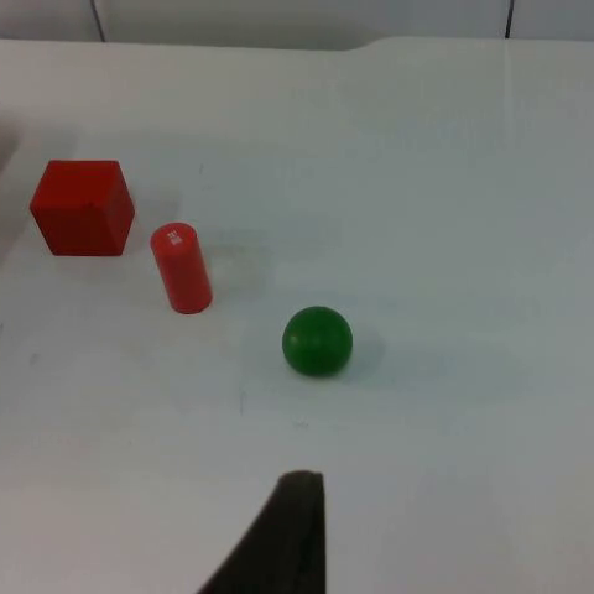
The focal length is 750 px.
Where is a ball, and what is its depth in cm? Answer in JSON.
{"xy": [317, 334], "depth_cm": 45.8}
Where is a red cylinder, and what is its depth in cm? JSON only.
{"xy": [175, 241], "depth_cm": 47.0}
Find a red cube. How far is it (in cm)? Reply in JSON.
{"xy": [81, 204], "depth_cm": 51.1}
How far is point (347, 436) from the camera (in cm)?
44.8
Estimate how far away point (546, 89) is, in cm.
68.0
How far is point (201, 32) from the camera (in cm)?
76.6
